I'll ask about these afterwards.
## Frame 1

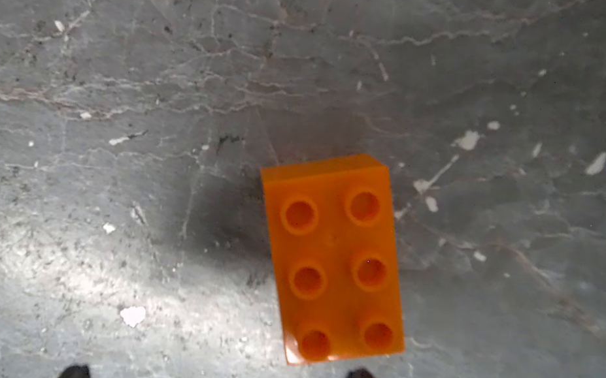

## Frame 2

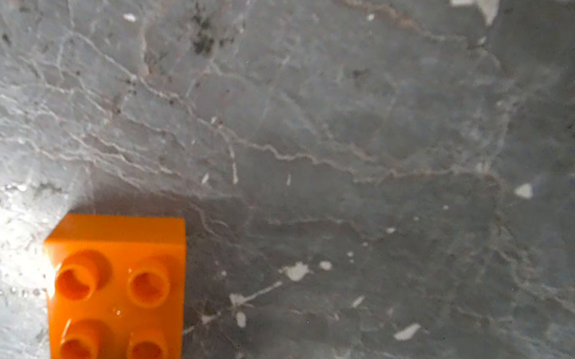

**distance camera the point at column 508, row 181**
Roughly 121 mm.

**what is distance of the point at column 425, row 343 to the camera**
Roughly 127 mm.

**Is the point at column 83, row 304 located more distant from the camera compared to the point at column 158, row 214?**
No.

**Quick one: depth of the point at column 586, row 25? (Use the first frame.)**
Roughly 134 mm.

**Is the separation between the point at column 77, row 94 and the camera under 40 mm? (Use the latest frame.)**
No.

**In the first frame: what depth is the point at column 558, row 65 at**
Roughly 135 mm.

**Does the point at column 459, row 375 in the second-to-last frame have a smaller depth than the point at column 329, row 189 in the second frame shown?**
No.

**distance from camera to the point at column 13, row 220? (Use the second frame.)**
Roughly 91 mm.

